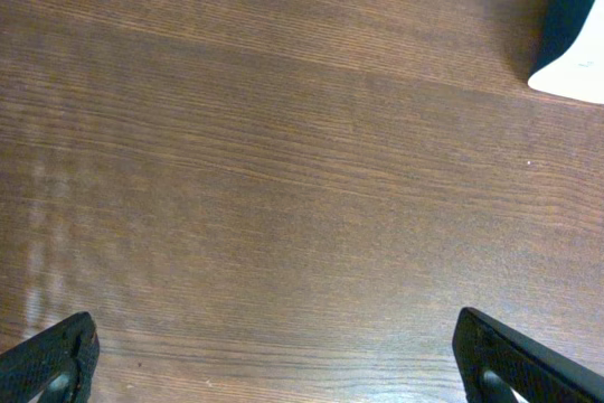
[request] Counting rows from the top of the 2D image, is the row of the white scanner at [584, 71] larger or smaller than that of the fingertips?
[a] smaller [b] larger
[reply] [a] smaller
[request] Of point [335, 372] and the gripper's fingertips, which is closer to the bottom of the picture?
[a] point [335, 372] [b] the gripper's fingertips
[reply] [a] point [335, 372]
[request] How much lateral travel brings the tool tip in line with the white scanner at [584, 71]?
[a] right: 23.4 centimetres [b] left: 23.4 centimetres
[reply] [a] right: 23.4 centimetres
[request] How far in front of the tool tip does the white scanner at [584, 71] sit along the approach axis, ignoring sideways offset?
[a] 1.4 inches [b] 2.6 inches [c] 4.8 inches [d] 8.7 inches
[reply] [d] 8.7 inches
